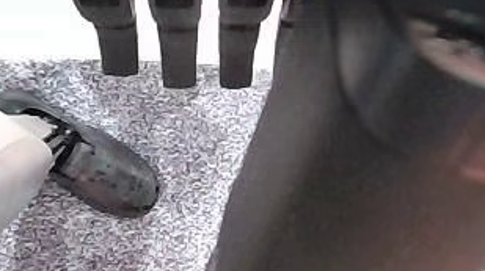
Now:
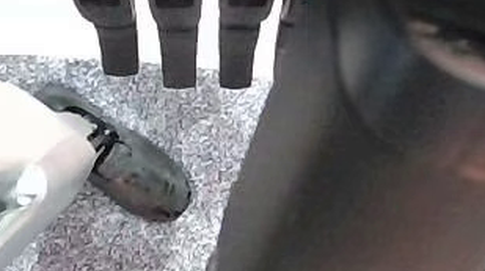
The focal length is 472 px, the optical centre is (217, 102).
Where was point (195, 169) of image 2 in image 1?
[162, 163]
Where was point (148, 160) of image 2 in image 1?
[113, 157]
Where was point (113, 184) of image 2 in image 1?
[79, 183]
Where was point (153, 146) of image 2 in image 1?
[117, 143]
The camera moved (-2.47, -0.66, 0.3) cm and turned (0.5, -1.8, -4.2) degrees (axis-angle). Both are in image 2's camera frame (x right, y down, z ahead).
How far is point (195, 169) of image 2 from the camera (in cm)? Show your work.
Same point in image 1: (162, 163)
Lens distortion: small
Without the rotation = (162, 163) rotated by (-0.5, 1.8, 4.2) degrees = (172, 163)
Disparity in x = 172 − 195 = -23 px
Pixels from centre = 172 − 217 = -45 px
Depth = (focal length × move right − pixels from centre × move ahead) / disparity = (472 × (-2.47) − (-45) × 0.3) / (-23) = (-1165.84 − (-13.5)) / (-23) = -1152.34 / (-23) = 50.1 cm
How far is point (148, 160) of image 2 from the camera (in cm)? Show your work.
Same point in image 1: (113, 157)
Lens distortion: small
Without the rotation = (113, 157) rotated by (-0.5, 1.8, 4.2) degrees = (124, 154)
Disparity in x = 124 − 148 = -24 px
Pixels from centre = 124 − 217 = -93 px
Depth = (focal length × move right − pixels from centre × move ahead) / disparity = (472 × (-2.47) − (-93) × 0.3) / (-24) = (-1165.84 − (-27.9)) / (-24) = -1137.94 / (-24) = 47.4 cm
